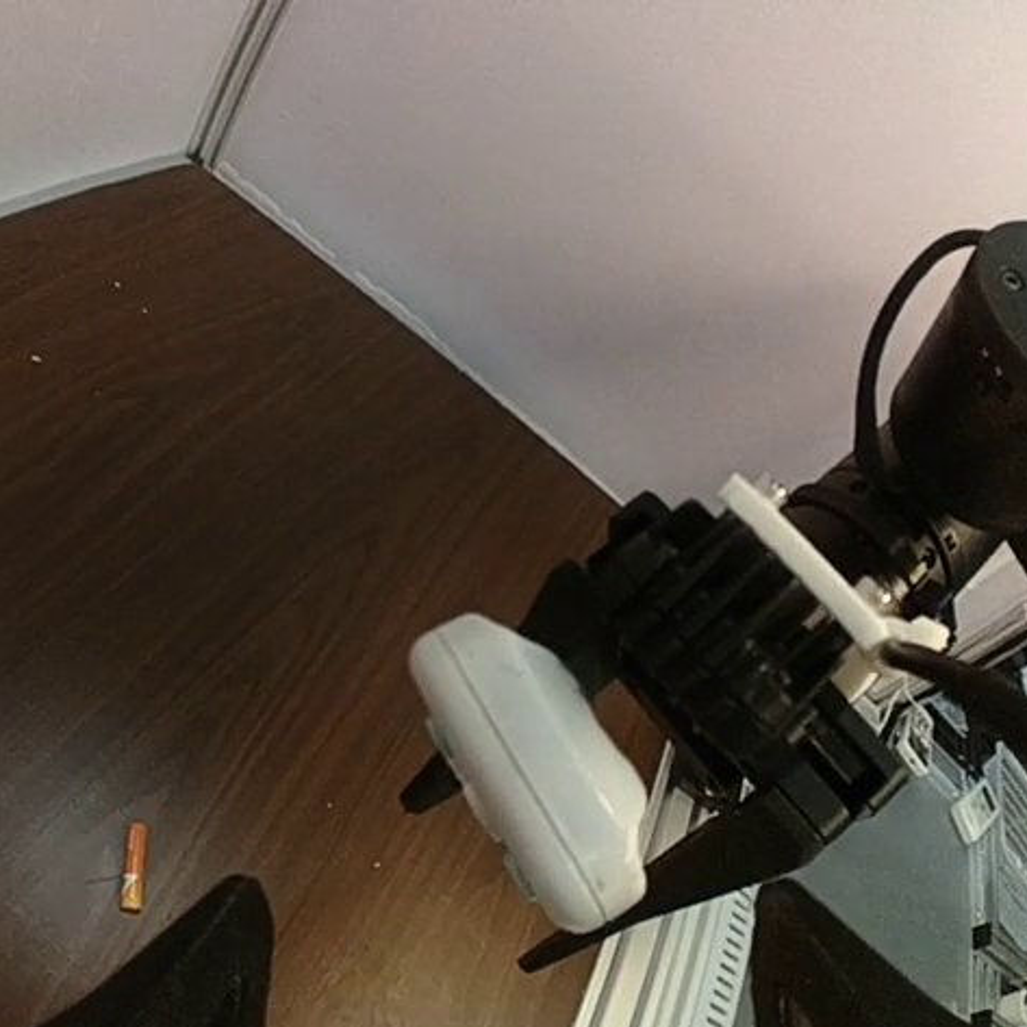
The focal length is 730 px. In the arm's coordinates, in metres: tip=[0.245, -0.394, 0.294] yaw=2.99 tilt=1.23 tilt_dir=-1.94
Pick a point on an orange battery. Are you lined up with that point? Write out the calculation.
Orange battery: at (133, 873)
Spot straight below the gripper: (192, 1010)
Error right in the image ≈ -0.040 m
Error up in the image ≈ 0.059 m
Image right, in the arm's axes = (cos(yaw), sin(yaw)) = (cos(2.99), sin(2.99)) = (-0.989, 0.151)
Image up, in the arm's axes = (-sin(yaw), cos(yaw)) = (-0.151, -0.989)
Move = error right × image right + error up × image up = -0.040 × (-0.989, 0.151) + 0.059 × (-0.151, -0.989) = (0.031, -0.064) m
New position = tip + move = (0.245, -0.394) + (0.031, -0.064) = (0.276, -0.458) m
Length of the move = √(0.031² + (-0.064)²) = 0.071 m
Lined up (within 0.02 m)? 0.071 ≥ 0.02, so no
